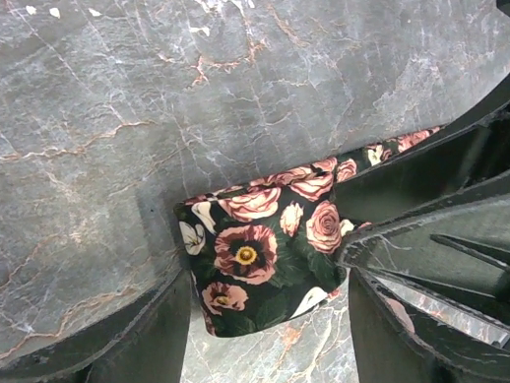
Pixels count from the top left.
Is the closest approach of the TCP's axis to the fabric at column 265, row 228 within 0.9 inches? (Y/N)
Y.
